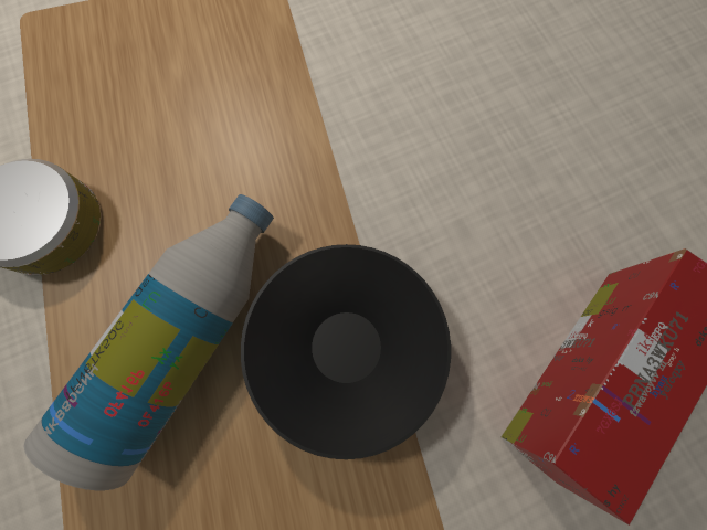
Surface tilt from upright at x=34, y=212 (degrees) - 90°
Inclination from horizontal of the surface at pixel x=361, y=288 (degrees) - 45°
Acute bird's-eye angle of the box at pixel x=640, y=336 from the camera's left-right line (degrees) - 51°
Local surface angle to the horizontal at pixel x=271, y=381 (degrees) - 47°
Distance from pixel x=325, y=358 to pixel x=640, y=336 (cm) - 20 cm
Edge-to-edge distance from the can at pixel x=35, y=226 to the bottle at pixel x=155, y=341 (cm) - 7 cm
